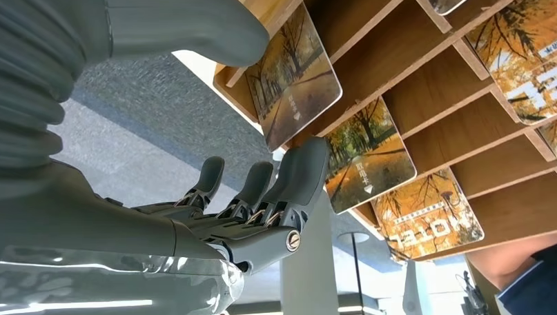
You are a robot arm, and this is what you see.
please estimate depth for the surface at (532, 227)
14.9 cm

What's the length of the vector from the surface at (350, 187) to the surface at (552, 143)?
8.8 cm

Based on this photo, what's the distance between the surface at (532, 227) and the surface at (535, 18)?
10.2 cm

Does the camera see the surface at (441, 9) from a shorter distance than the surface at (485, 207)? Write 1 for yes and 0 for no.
1

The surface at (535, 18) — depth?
10.6 cm

